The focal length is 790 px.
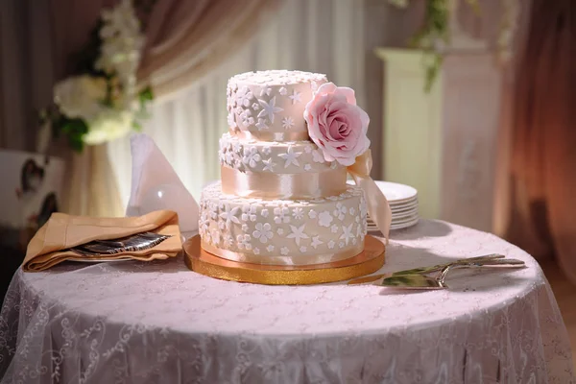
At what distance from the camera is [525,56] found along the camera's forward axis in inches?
200

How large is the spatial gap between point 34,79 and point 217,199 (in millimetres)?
2058

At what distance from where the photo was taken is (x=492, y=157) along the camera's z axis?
4.79m

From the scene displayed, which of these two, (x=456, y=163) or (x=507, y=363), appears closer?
(x=507, y=363)

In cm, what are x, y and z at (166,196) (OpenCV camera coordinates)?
(-37, 1, 243)

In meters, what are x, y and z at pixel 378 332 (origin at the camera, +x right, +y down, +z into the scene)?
(0.18, 0.29, 1.61)

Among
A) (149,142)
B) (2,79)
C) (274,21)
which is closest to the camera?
(149,142)

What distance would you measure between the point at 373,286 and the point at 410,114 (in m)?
2.95

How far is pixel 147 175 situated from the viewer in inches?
97.1

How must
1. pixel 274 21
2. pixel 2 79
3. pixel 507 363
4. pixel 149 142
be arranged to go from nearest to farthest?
pixel 507 363 → pixel 149 142 → pixel 2 79 → pixel 274 21

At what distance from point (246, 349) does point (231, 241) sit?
1.50 ft

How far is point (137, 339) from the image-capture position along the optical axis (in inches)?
64.3

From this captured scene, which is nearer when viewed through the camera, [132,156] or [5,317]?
[5,317]

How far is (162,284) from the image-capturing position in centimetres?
191

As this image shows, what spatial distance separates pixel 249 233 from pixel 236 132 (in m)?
0.27

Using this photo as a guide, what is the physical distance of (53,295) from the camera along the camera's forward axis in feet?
5.97

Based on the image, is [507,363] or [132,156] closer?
[507,363]

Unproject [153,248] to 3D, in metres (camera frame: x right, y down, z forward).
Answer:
(-0.36, 0.15, 2.10)

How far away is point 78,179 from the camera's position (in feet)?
12.8

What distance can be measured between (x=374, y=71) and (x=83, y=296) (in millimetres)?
3280

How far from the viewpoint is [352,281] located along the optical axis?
193 centimetres

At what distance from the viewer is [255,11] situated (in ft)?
13.4

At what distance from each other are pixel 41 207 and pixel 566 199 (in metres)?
3.24
